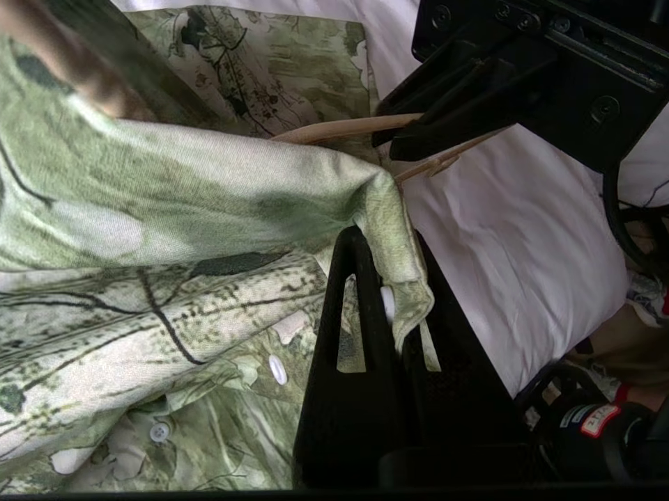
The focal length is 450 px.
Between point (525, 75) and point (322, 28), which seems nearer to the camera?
point (525, 75)

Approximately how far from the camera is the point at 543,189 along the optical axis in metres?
0.516

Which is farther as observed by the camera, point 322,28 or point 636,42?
point 322,28

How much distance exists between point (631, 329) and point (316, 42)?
1379 mm

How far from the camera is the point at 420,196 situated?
0.452m

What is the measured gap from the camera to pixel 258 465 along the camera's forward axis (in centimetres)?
32.5

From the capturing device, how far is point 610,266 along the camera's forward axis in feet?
1.764

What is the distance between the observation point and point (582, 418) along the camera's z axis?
0.418 m

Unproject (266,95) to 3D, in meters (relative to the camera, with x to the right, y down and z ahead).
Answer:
(-0.056, -0.125, 0.368)

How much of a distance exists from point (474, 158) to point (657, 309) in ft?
3.725

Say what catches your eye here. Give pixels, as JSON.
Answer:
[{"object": "hanger wire", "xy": [344, 127]}]

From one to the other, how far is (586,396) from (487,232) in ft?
0.639

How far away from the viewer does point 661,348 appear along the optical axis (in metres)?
1.286

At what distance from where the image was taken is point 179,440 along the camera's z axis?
310 millimetres

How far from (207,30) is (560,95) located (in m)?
0.283

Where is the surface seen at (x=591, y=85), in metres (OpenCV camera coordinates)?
(0.097, -0.062, 0.170)

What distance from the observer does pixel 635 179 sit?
89.7 cm
